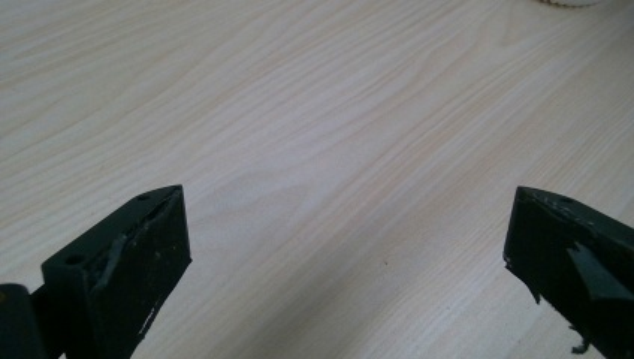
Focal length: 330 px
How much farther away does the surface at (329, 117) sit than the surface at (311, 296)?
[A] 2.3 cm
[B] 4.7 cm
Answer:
B
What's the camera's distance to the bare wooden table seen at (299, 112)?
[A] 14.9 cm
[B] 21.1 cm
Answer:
B
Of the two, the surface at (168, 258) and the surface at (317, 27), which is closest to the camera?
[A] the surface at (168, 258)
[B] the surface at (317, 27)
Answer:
A
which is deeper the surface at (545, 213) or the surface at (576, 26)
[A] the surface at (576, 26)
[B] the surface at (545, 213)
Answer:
A
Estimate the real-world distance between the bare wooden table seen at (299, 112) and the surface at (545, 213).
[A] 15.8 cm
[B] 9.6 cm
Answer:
A
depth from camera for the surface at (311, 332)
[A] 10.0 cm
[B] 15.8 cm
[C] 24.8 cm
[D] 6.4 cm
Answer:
B
